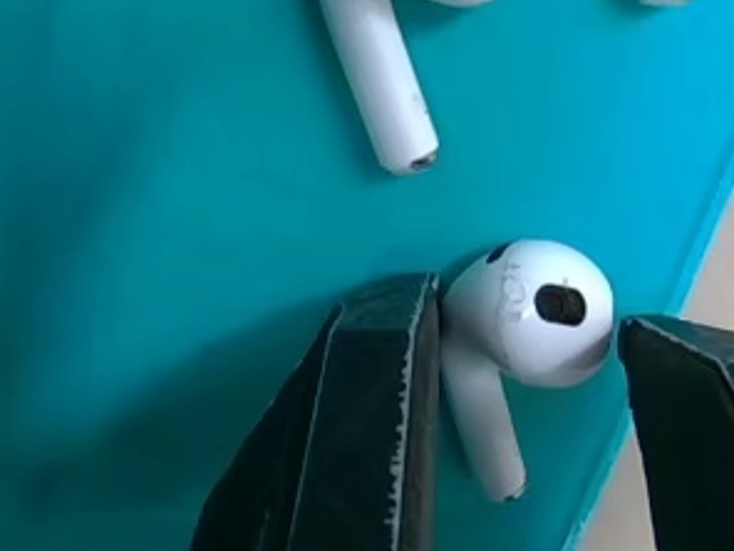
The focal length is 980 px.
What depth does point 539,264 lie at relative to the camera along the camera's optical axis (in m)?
0.093

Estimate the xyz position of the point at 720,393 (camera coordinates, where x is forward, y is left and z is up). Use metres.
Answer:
(0.072, -0.027, -0.009)

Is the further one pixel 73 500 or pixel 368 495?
pixel 73 500

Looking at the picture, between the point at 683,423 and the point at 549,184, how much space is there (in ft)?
0.099

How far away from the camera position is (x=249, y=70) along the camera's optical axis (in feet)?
0.299

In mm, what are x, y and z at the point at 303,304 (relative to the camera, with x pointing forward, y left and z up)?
(100, 6, -3)

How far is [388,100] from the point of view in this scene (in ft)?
0.296

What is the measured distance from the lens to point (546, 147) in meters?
0.098

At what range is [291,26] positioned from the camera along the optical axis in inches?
3.57

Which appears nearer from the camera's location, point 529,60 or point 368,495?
point 368,495

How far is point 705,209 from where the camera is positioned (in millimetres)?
104

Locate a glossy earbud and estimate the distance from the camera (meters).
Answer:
(524, 316), 0.091 meters

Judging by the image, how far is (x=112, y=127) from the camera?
91 millimetres

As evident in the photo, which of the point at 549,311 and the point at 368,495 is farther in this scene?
the point at 549,311

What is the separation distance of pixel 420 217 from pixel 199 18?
0.091 ft

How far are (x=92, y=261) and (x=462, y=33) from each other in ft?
0.133

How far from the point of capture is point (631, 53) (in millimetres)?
96

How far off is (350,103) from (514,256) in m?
0.021
